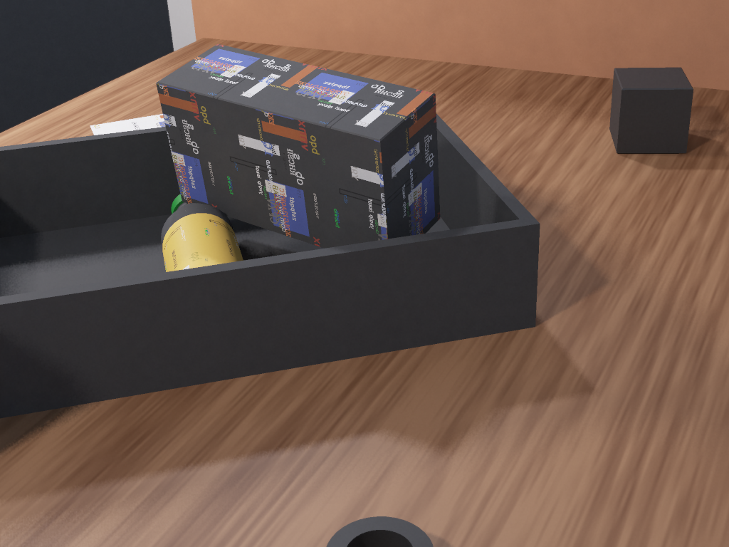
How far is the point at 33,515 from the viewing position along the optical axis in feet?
1.737

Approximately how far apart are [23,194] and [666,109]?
54.7cm

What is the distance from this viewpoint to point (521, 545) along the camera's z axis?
0.495 meters

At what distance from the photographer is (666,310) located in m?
0.682

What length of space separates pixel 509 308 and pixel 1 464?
319 mm

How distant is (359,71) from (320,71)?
48.4 cm

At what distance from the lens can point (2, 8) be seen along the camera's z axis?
549.6cm

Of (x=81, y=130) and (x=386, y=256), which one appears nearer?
(x=386, y=256)

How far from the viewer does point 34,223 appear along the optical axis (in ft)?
2.682

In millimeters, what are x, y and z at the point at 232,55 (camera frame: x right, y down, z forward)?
(-94, -154, 728)

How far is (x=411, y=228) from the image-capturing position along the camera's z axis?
2.253ft

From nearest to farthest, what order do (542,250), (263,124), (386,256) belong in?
(386,256) < (263,124) < (542,250)

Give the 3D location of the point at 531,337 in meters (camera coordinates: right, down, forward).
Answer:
(0.107, 0.041, 0.659)

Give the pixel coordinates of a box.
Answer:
(302, 147)

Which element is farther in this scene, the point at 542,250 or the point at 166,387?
the point at 542,250

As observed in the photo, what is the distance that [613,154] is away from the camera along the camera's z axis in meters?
0.924

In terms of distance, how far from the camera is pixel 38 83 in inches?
168.68

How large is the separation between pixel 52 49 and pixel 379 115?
4.446 metres
